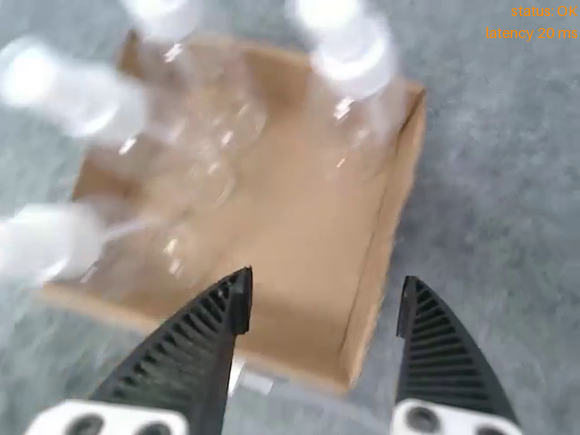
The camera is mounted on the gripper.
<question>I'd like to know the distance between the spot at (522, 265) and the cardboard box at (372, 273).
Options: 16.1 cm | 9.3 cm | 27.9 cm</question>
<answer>9.3 cm</answer>
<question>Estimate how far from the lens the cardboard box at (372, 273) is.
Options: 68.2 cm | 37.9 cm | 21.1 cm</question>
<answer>21.1 cm</answer>
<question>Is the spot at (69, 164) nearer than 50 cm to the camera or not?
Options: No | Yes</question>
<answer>Yes</answer>
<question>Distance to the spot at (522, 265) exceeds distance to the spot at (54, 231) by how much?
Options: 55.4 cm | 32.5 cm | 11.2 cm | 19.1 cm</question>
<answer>11.2 cm</answer>
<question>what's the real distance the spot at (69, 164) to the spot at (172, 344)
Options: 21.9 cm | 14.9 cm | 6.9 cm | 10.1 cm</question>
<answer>21.9 cm</answer>
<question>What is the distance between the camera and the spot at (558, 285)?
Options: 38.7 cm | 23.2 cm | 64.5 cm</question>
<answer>23.2 cm</answer>
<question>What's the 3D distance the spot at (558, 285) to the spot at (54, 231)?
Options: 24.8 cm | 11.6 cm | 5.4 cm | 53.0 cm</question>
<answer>24.8 cm</answer>
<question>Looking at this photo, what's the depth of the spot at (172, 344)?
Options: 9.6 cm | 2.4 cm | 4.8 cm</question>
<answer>9.6 cm</answer>
